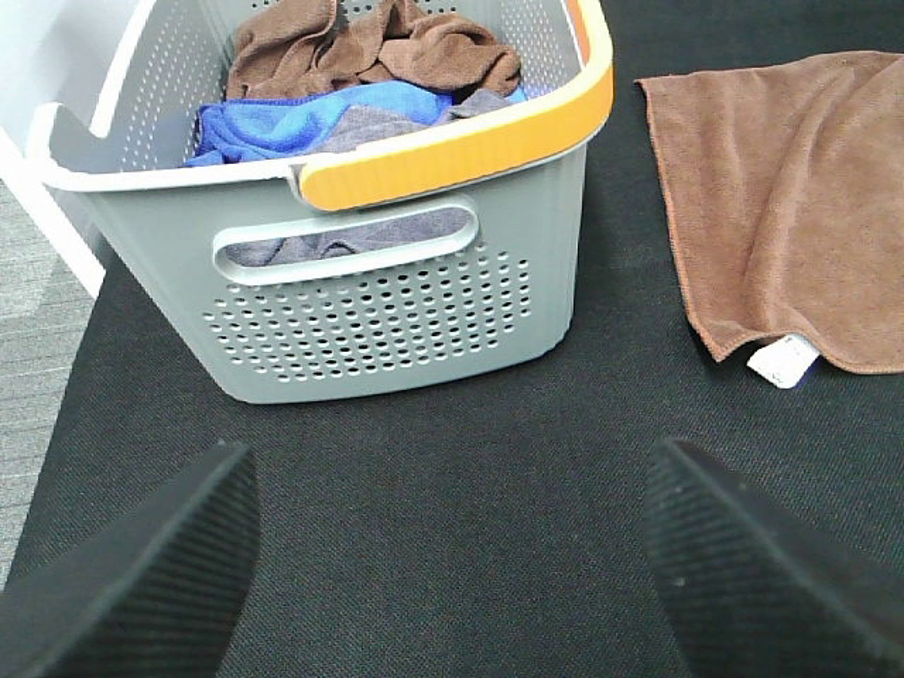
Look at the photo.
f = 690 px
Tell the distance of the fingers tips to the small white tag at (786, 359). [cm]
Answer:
~34.1 centimetres
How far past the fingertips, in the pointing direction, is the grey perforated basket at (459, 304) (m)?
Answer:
~0.247 metres
